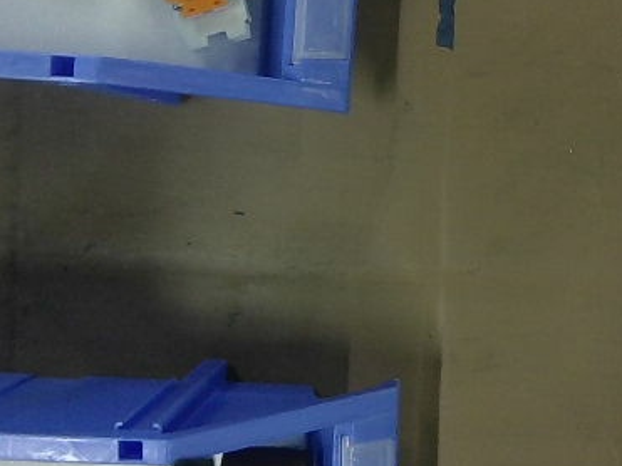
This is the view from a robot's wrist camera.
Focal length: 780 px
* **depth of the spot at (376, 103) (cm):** 43
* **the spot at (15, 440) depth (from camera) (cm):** 33
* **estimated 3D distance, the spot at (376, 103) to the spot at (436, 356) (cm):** 15
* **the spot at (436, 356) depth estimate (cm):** 44
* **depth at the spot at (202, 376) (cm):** 42
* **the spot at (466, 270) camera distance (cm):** 44
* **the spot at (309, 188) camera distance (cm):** 44
